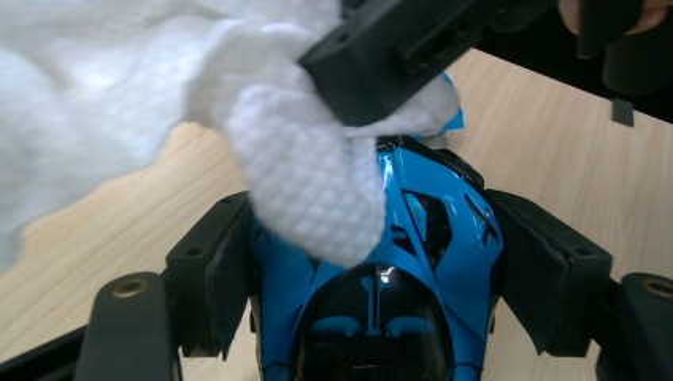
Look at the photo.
Estimate the distance from the camera to the toy car at (381,304). Close to 3.0 in.
Is the surface at (640,202) in front of the wipe at (308,181), as seen from the camera? Return a boolean. false
delta depth the surface at (627,251) vs the surface at (292,157)? Depth difference is 7.5 in.
Compute the depth of the surface at (289,34) in camera coordinates. 2.7 in.
How far off is the toy car at (381,304) from the wipe at (308,181)? Somewhere around 1.2 in.
Between the surface at (646,64) and the surface at (384,318), what's closest to the camera? The surface at (384,318) is nearer the lens.
What distance is the surface at (589,26) from the camera at? The depth is 3.6 in.
